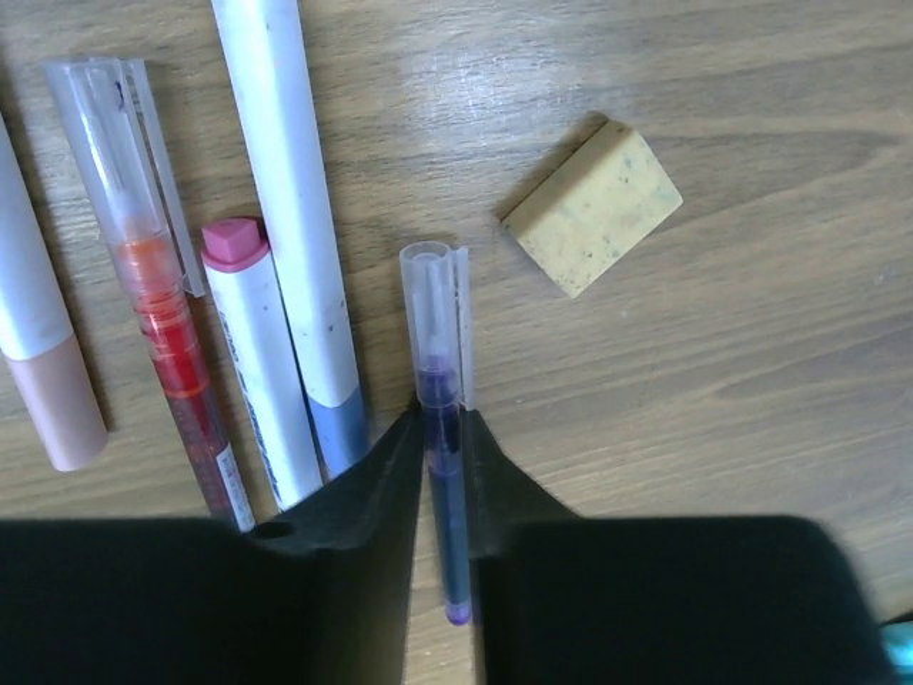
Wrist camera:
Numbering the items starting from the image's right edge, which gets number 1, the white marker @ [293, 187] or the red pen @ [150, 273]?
the white marker
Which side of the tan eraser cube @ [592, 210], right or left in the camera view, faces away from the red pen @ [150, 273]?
right
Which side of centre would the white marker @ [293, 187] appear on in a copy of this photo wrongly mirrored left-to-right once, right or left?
right
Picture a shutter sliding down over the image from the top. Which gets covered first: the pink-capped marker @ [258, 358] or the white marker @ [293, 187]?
the white marker
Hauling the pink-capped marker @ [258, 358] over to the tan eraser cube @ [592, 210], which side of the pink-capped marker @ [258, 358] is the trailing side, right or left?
left
